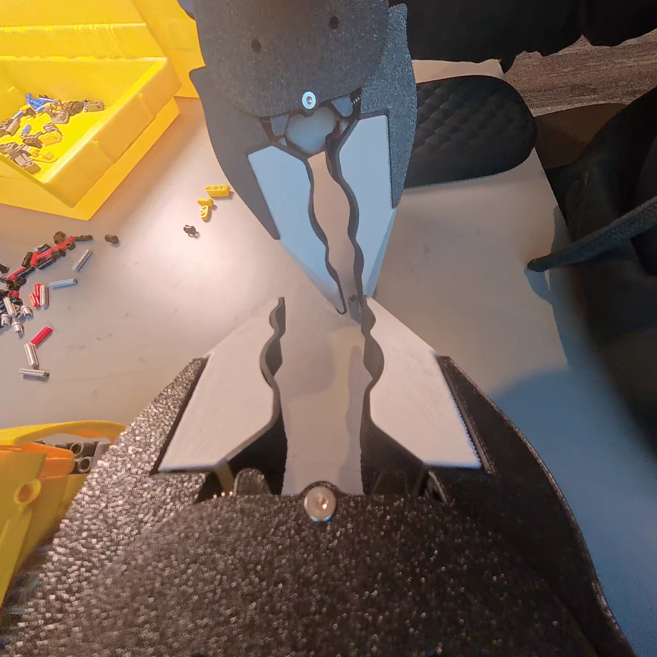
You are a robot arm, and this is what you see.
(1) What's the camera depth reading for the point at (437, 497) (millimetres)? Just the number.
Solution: 61
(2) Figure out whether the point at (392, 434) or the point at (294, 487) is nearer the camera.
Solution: point at (392, 434)
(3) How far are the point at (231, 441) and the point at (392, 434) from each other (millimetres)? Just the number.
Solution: 40
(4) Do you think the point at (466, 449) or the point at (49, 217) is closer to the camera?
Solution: point at (466, 449)
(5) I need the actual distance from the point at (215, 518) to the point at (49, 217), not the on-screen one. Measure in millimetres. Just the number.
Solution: 402
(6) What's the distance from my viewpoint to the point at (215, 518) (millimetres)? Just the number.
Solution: 50
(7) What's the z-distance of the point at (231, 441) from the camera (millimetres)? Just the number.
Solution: 67
